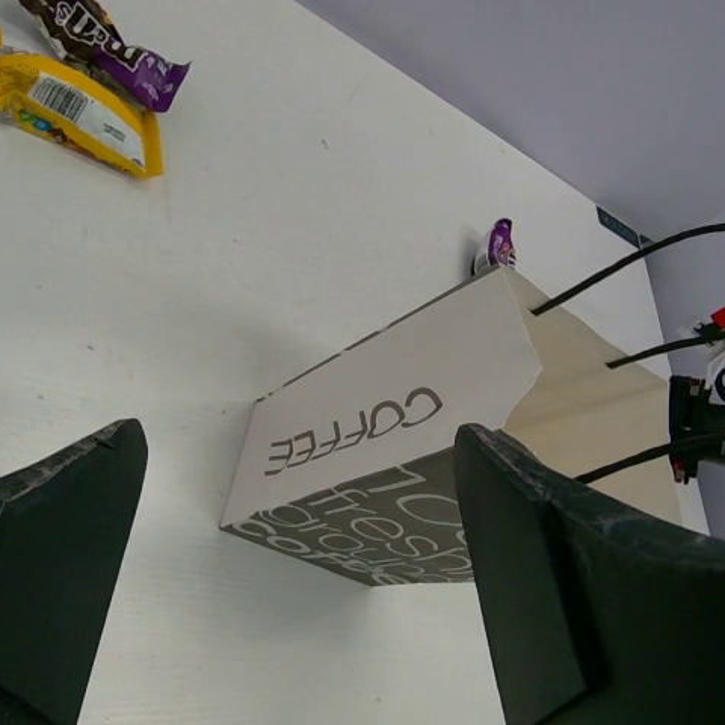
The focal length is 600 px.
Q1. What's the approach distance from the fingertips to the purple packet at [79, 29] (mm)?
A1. 361

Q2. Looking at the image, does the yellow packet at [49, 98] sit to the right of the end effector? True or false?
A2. False

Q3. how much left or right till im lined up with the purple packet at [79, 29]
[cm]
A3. 16.4 left

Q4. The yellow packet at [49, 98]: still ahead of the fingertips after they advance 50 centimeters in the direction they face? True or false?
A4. False

